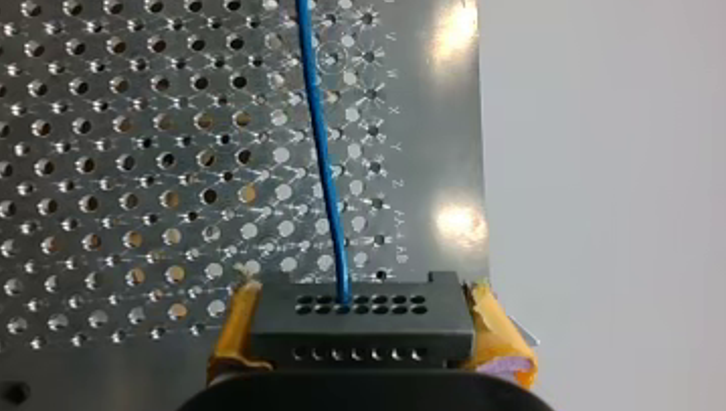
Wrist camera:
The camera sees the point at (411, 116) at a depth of 335 mm.
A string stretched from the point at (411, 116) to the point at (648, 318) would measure 196 mm.
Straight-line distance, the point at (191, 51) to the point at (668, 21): 280 mm.
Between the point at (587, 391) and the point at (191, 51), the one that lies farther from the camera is the point at (587, 391).
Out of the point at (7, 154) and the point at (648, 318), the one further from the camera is the point at (648, 318).
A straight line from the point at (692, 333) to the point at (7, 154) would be 408 mm long.
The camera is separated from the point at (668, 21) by 373 mm.
